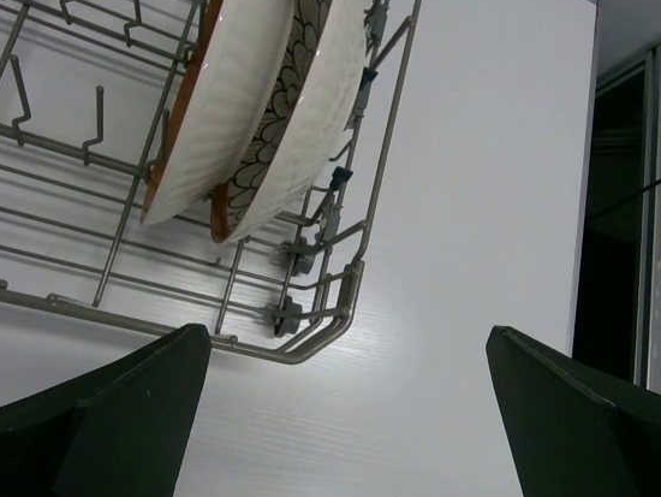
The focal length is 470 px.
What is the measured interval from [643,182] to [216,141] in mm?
701

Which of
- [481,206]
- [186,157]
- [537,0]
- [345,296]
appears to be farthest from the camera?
[537,0]

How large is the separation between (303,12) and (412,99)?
0.199m

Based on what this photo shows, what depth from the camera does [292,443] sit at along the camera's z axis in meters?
0.398

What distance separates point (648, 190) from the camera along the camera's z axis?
640mm

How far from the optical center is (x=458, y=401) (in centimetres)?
45.3

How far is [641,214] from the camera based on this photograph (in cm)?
67.7

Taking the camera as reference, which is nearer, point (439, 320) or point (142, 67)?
point (142, 67)

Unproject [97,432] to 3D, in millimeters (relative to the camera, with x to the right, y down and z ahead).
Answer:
(-43, 34, 87)

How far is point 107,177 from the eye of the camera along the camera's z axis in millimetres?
385

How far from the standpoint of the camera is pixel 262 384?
1.311ft

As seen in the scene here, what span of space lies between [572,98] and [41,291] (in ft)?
1.967

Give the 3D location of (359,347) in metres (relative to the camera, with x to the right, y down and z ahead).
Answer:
(0.027, 0.091, 0.432)

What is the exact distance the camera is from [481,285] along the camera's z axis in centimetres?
48.5

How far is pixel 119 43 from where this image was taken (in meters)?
0.406

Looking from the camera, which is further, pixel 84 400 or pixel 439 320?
pixel 439 320

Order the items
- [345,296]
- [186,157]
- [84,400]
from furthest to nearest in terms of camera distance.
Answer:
[345,296] > [186,157] > [84,400]

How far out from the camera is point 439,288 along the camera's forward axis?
1.539 ft

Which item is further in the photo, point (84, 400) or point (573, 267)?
point (573, 267)

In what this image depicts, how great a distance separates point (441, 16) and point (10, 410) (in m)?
0.559

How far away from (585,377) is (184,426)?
10.2cm

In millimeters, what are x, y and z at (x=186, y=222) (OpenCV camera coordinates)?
(-119, -22, 400)

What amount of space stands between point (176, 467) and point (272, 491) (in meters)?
0.300
